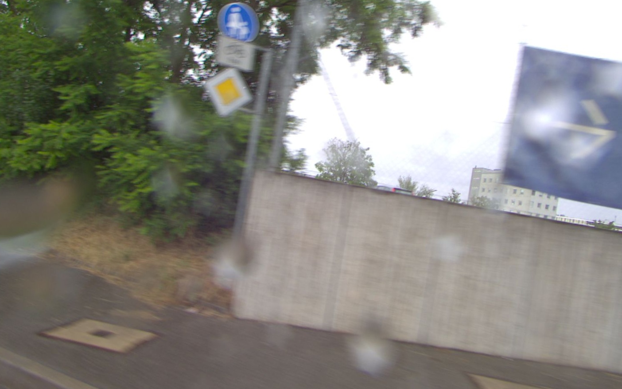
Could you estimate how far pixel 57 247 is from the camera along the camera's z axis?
6.68 meters

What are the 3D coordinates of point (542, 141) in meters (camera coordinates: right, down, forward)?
(2.44, -0.54, 4.60)

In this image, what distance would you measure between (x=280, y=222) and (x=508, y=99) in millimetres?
2744

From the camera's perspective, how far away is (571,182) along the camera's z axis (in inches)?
182

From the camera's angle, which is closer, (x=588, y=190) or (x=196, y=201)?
(x=588, y=190)

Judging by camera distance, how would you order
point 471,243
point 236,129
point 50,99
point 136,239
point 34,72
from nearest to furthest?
1. point 471,243
2. point 236,129
3. point 136,239
4. point 50,99
5. point 34,72

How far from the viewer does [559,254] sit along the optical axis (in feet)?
14.8

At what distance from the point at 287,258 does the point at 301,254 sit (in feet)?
0.49

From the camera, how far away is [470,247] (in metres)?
4.52

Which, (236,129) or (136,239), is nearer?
(236,129)

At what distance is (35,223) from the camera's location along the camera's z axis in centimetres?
777

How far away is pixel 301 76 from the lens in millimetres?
4706

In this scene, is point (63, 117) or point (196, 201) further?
point (63, 117)

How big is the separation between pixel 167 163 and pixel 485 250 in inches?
169

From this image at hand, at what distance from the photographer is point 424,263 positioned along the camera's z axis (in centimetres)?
448

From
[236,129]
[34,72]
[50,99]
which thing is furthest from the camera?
[34,72]

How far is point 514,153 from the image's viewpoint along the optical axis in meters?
4.59

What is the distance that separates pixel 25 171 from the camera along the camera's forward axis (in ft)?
24.2

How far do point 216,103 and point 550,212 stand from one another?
3753mm

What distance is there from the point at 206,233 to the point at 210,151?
115 centimetres

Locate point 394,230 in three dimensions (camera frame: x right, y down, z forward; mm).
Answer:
(867, 361, 4532)

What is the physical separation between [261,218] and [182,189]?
76.0 inches

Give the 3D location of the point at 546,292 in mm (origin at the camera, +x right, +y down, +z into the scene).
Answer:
(2448, 974, 4510)
